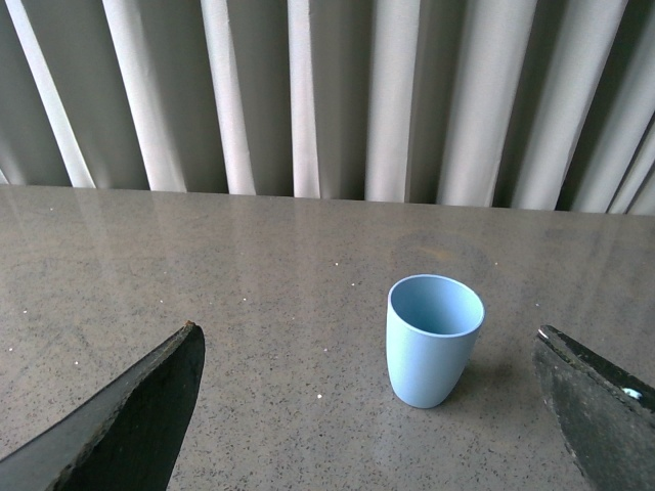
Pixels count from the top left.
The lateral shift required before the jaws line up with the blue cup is 3.6 in right.
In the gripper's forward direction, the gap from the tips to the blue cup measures 8.7 in.
